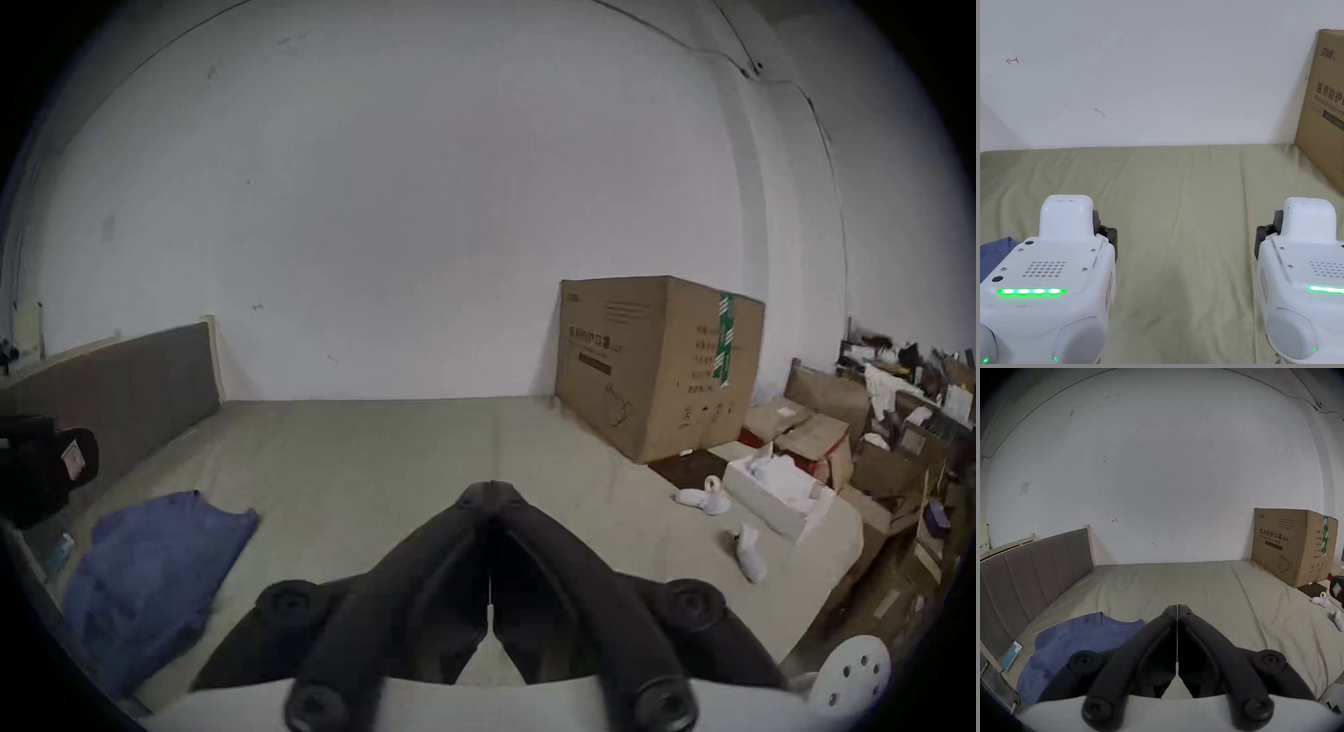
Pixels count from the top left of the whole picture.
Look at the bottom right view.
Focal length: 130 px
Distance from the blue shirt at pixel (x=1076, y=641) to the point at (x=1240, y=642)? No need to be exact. 60 centimeters
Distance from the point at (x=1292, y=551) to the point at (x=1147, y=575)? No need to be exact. 100 centimeters
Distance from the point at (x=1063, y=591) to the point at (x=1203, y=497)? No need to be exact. 124 centimeters
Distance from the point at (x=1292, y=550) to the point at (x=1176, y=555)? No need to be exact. 90 centimeters
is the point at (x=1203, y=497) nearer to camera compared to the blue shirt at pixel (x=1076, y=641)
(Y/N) N
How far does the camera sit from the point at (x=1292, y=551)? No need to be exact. 59 centimeters
